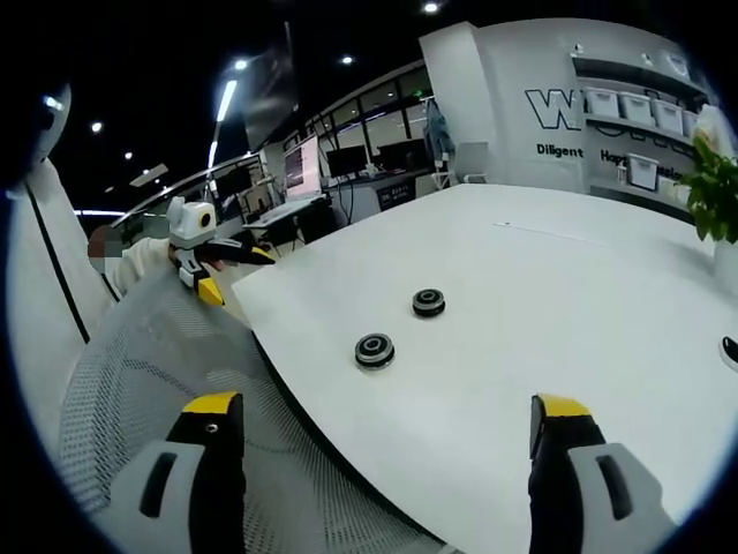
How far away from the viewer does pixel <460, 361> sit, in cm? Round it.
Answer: Roughly 24 centimeters from the viewpoint.
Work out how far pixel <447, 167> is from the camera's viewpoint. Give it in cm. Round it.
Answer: 243 centimeters or so.
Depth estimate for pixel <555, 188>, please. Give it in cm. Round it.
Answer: 93 centimeters or so.
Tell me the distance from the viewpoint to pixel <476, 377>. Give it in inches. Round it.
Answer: I'd estimate 8 inches.
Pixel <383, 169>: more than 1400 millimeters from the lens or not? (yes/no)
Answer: yes
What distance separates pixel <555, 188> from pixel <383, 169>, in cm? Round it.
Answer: Somewhere around 225 centimeters.
